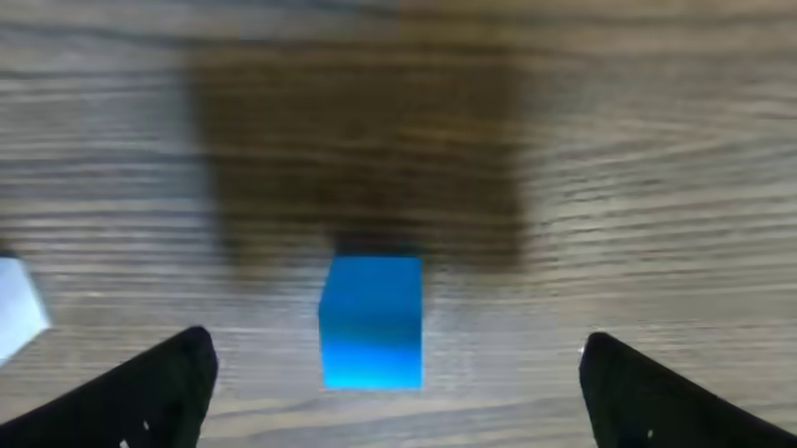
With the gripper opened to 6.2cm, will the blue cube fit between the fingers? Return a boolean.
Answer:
true
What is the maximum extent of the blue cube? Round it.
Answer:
4cm
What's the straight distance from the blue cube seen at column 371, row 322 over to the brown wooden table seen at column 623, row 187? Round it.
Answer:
8cm
